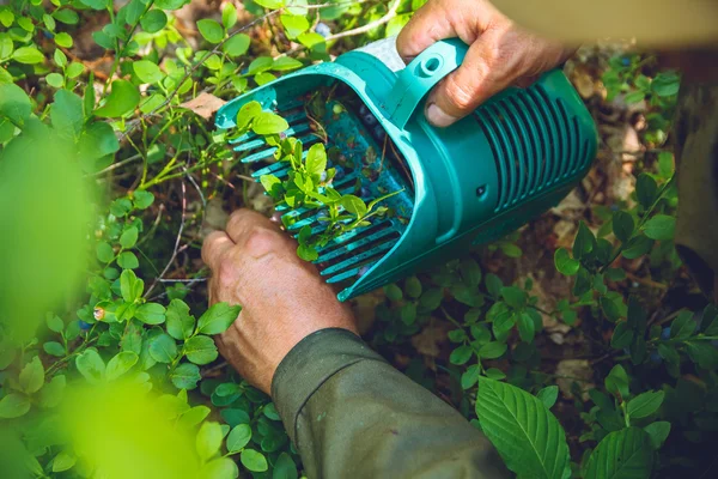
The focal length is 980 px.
Compare the depth of the berry picker tool and the spot at pixel (47, 271); which is closer to the camera?
The spot at pixel (47, 271).

please estimate depth for the berry picker handle
Roughly 510 millimeters.

How far are the berry picker handle at (423, 78) and the berry picker tool at (421, 157) from each other?
Roughly 42 millimeters.

I want to know how far the spot at pixel (153, 214) is from the camera.
Roughly 653 millimeters.

For the log: distance between the spot at pixel (47, 271) and the spot at pixel (153, 214)?
Roughly 379 millimeters.

depth from camera for the spot at pixel (229, 290)
Roughly 580 millimeters.

